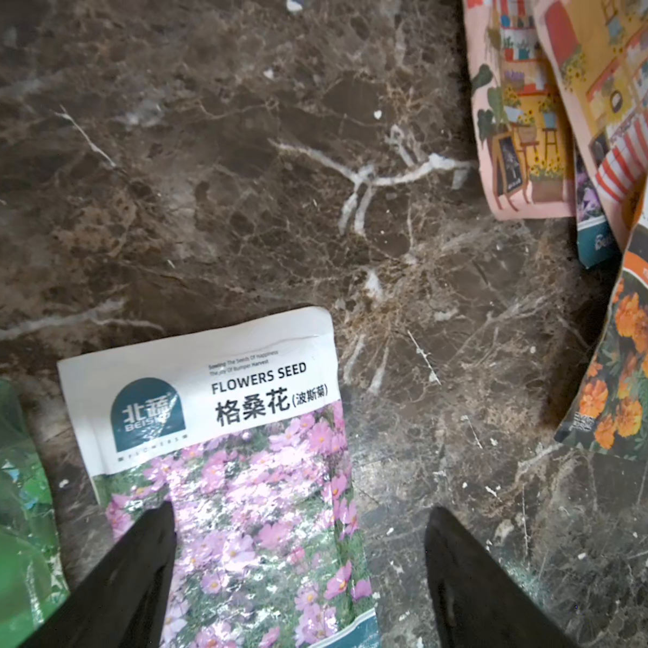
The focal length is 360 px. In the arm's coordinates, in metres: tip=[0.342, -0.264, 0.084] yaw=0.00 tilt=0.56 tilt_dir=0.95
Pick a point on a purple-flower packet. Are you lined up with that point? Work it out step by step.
Purple-flower packet: pixel (208, 417)
Going straight down, the gripper lands at: (243, 445)
Gap right in the image ≈ -0.014 m
Gap up in the image ≈ 0.013 m
Image right, in the arm's axes = (cos(yaw), sin(yaw)) = (cos(0.00), sin(0.00)) = (1.000, 0.000)
Image up, in the arm's axes = (-sin(yaw), cos(yaw)) = (0.000, 1.000)
Move = gap right × image right + gap up × image up = -0.014 × (1.000, 0.000) + 0.013 × (0.000, 1.000) = (-0.014, 0.013) m
Target = tip + move = (0.342, -0.264) + (-0.014, 0.013) = (0.328, -0.251) m
Distance to move = √((-0.014)² + 0.013²) = 0.019 m
Lined up (within 0.02 m)? 0.019 < 0.02, so yes
